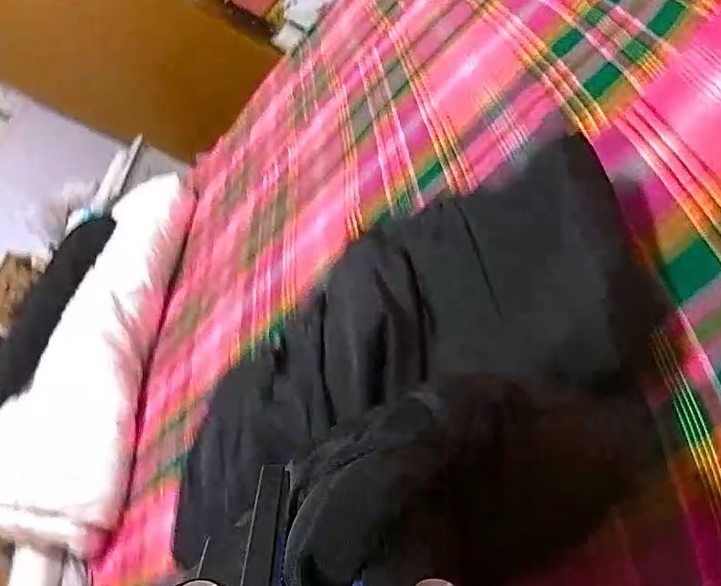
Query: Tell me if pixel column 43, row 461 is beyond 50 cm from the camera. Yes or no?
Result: Yes
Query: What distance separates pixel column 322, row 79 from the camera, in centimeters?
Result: Around 97.0 cm.
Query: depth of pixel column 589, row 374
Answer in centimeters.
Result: Around 23.5 cm.
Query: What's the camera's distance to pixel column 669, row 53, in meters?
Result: It's 0.338 m away.
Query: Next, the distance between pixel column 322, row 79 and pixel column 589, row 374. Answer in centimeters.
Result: It comes to 86.4 cm.
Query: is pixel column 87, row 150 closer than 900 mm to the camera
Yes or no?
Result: No
